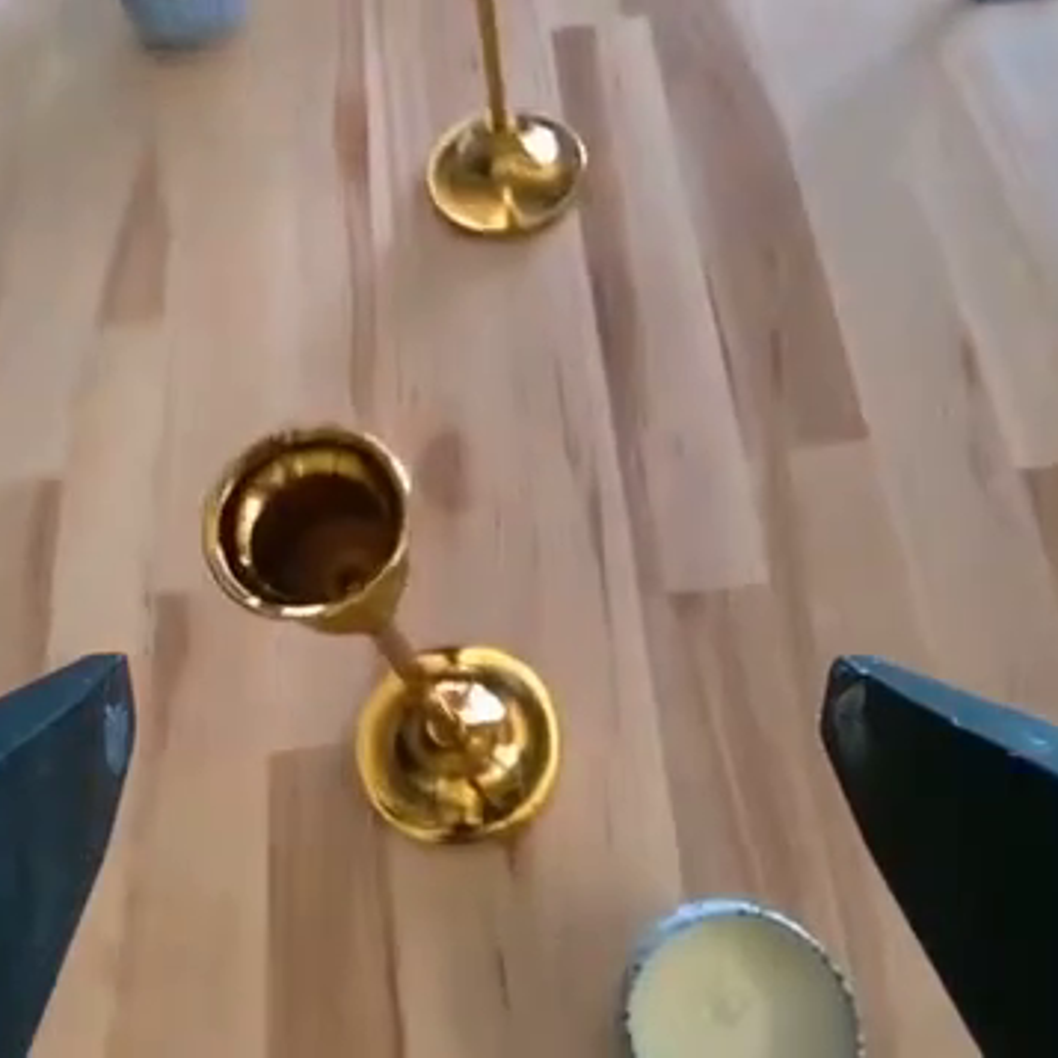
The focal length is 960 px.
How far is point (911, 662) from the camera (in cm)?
30.7
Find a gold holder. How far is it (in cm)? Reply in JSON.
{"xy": [306, 514], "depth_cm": 16.1}
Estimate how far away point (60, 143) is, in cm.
47.7
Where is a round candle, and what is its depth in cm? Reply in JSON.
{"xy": [733, 985], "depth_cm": 25.3}
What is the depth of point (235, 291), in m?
0.418
